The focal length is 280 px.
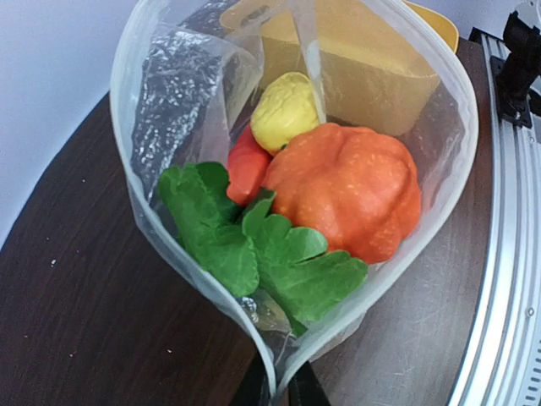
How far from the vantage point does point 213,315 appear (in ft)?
0.91

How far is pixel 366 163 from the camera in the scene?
4.32 inches

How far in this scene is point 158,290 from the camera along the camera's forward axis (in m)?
0.29

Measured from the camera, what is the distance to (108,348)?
268 millimetres

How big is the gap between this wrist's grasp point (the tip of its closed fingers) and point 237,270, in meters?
0.04

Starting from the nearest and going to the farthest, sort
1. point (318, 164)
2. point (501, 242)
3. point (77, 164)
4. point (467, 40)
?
point (318, 164), point (501, 242), point (77, 164), point (467, 40)

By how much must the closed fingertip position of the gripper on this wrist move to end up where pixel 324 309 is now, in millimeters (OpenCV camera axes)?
(16, -17, 6)

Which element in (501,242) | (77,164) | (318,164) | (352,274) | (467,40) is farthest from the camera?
(467,40)

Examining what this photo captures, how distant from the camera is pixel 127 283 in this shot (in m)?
0.30

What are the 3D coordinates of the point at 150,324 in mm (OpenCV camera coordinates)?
(-141, 126, 278)

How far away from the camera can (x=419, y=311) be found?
0.836 ft

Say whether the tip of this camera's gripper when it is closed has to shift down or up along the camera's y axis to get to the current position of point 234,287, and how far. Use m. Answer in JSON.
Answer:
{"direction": "up", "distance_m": 0.025}

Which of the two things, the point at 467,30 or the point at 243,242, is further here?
the point at 467,30

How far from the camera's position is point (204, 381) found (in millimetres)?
248

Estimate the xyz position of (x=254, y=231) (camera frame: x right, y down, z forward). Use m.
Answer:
(-0.009, 0.008, 0.112)

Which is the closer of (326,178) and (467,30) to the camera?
(326,178)

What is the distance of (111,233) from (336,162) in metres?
0.33

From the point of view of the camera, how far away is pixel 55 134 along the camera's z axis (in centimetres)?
43.3

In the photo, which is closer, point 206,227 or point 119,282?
point 206,227

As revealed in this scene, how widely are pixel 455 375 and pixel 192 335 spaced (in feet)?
0.91

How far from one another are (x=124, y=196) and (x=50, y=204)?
17.2cm

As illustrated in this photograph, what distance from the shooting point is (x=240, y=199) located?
5.82 inches

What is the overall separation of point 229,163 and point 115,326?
10.17 inches

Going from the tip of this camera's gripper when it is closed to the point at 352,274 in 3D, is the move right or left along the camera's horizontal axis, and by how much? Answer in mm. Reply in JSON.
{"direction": "right", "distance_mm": 26}

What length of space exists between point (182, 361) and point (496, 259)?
0.37 m

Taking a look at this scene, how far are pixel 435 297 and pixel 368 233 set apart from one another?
21.7 centimetres

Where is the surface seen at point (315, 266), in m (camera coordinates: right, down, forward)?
(0.014, 0.021, 0.104)
